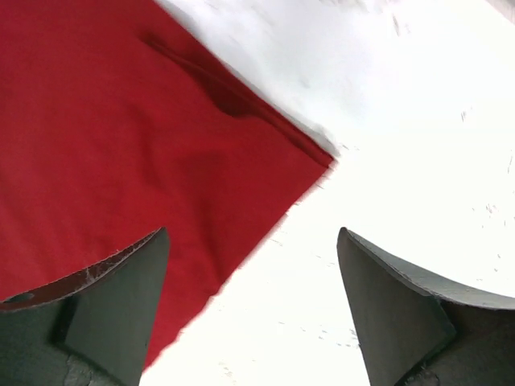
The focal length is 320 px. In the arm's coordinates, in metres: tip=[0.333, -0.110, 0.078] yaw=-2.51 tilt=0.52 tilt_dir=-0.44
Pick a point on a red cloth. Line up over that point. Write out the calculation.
Red cloth: pixel (131, 136)
Where the gripper would land: (280, 184)
Offset right in the image ≈ -0.108 m
Offset up in the image ≈ 0.027 m
Image right, in the arm's axes = (cos(yaw), sin(yaw)) = (cos(-2.51), sin(-2.51)) = (-0.807, -0.590)
Image up, in the arm's axes = (-sin(yaw), cos(yaw)) = (0.590, -0.807)
Move = offset right * image right + offset up * image up = -0.108 * (-0.807, -0.590) + 0.027 * (0.590, -0.807) = (0.103, 0.042) m
Target = tip + move = (0.333, -0.110) + (0.103, 0.042) = (0.436, -0.068) m
Distance to move = sqrt(0.103^2 + 0.042^2) = 0.111 m
Lined up to begin with (within 0.02 m)? 0.111 >= 0.02, so no
